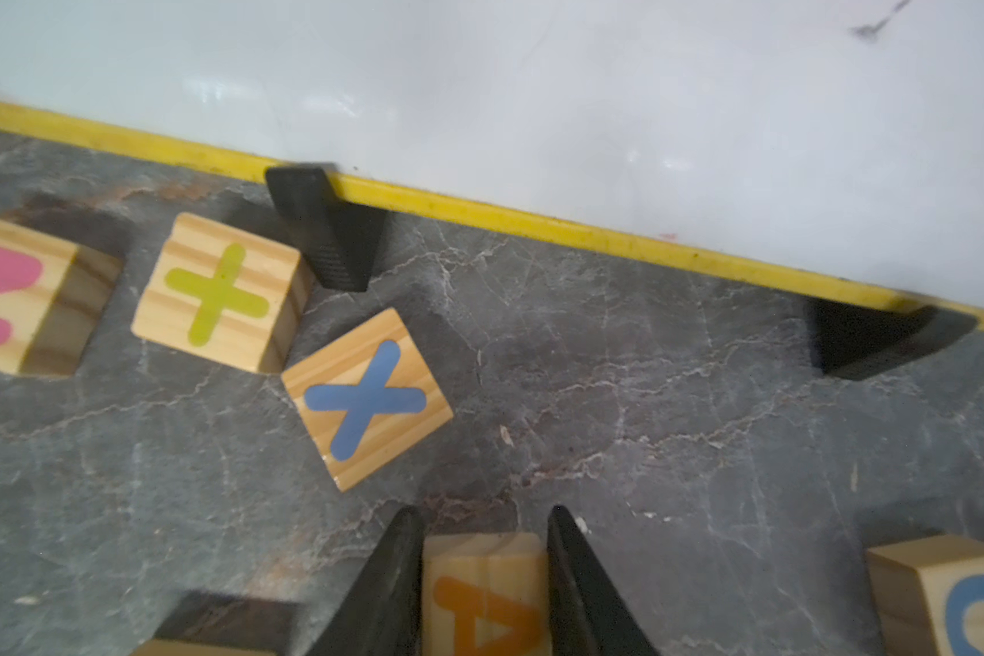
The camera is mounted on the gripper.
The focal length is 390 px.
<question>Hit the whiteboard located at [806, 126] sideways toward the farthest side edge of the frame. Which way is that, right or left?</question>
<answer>Left.</answer>
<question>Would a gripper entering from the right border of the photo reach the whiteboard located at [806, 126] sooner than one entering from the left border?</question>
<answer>Yes.</answer>
